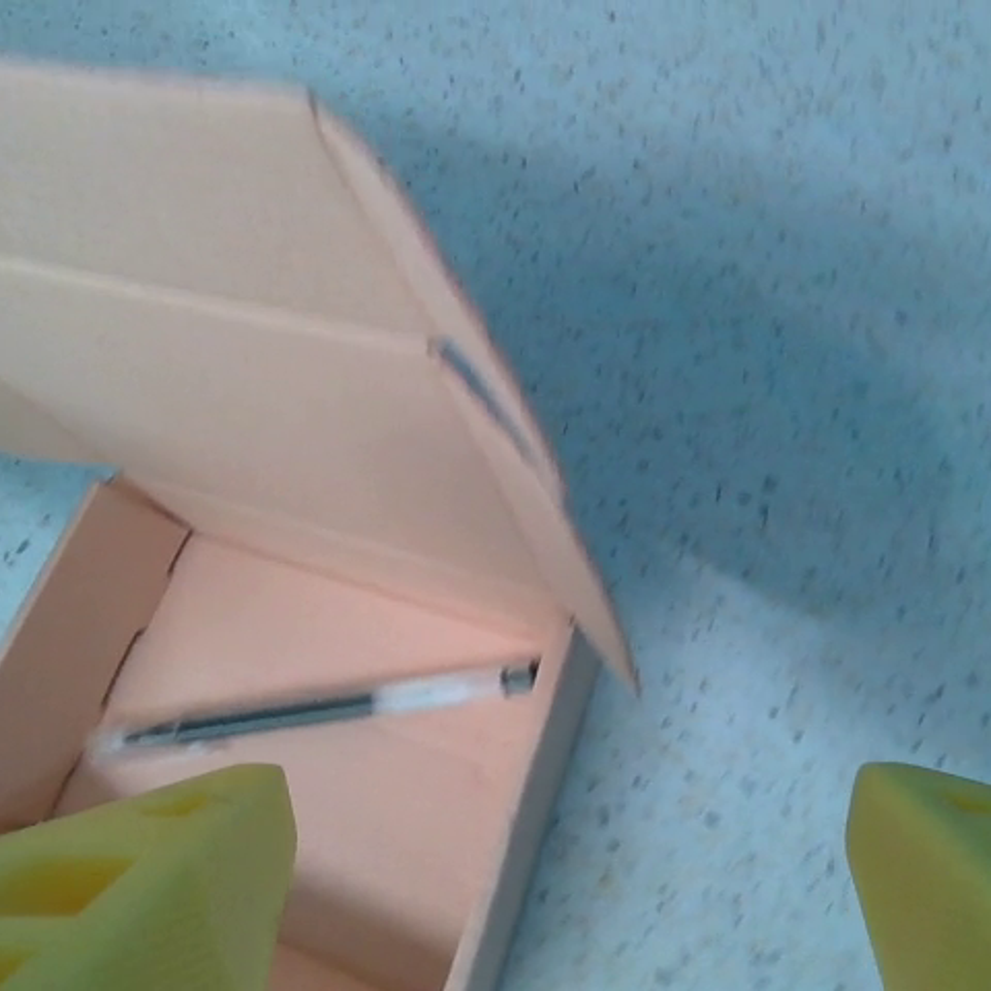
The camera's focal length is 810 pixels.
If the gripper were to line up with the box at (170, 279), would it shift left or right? The answer is left.
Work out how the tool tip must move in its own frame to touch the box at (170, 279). Go 5.5 cm to the left, 5.1 cm up and 4.5 cm forward.
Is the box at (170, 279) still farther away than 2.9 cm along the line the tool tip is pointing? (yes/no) Yes
